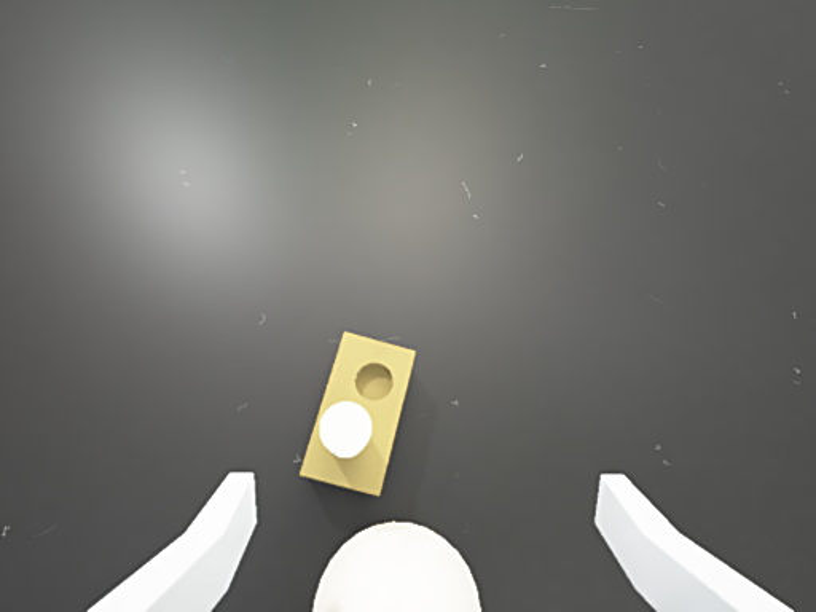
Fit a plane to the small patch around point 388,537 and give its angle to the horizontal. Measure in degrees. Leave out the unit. 67
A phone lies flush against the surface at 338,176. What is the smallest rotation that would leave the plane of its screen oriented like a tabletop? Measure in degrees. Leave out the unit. 0
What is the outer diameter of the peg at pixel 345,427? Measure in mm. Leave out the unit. 17
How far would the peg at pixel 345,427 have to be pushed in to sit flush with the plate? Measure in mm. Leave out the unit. 44
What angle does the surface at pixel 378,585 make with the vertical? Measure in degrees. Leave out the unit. 55
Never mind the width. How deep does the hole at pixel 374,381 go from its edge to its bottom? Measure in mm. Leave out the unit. 7
